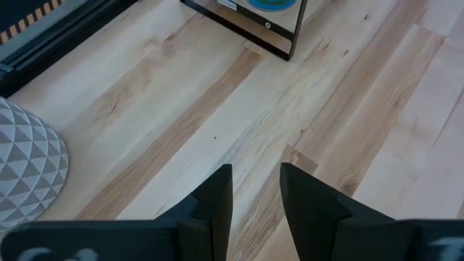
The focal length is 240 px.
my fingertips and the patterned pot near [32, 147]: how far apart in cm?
22.2 centimetres
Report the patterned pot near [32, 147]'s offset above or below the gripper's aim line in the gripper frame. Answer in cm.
3.0 centimetres down
